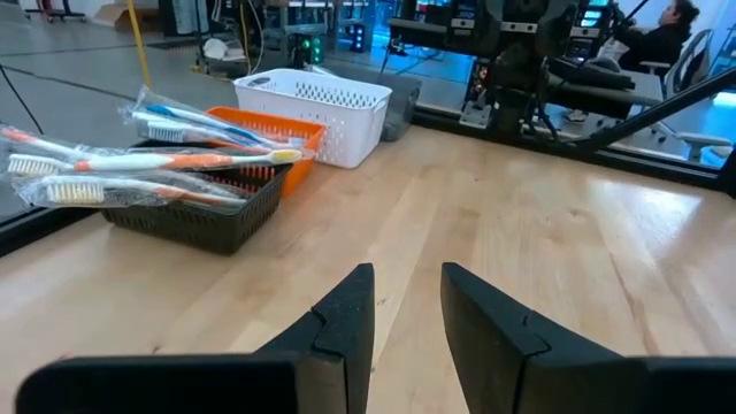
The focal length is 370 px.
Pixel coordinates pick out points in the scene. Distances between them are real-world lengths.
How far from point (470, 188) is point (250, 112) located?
30.7cm

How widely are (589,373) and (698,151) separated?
0.805 metres

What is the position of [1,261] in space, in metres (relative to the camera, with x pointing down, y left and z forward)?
(0.039, 0.283, 0.283)

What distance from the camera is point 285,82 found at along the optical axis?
1.969 feet

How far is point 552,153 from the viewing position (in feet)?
2.140

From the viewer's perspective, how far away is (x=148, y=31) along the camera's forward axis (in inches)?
217.89

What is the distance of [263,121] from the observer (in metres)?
0.481

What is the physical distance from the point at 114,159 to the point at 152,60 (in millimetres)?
5228

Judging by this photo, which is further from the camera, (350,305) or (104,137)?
(104,137)

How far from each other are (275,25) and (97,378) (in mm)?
5261

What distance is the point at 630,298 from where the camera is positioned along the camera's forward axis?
1.093ft

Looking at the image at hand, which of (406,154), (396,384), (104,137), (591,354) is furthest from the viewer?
(104,137)

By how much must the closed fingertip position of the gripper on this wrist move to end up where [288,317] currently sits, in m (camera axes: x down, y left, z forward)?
(0.058, 0.070, 0.159)

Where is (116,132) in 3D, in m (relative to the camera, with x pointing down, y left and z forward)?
(-0.547, 1.784, 2.588)

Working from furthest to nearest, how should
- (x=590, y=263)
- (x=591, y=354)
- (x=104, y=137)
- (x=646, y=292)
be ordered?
(x=104, y=137), (x=590, y=263), (x=646, y=292), (x=591, y=354)

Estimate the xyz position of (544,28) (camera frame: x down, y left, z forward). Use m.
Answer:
(-0.195, -0.186, 0.395)

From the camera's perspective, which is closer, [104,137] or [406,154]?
[406,154]

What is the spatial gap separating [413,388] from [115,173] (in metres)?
0.283

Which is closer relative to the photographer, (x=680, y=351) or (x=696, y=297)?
(x=680, y=351)

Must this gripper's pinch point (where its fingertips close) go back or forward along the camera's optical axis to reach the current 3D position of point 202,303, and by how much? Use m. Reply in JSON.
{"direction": "forward", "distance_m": 0.162}

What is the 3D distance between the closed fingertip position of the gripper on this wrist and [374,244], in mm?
251

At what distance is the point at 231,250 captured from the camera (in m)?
0.317

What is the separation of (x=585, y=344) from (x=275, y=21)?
17.258 ft

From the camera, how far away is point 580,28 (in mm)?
432

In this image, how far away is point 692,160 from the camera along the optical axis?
62.7 cm

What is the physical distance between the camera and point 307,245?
34.8cm

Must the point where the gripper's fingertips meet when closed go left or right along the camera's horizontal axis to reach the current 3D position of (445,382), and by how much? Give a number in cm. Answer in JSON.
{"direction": "right", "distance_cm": 3.8}
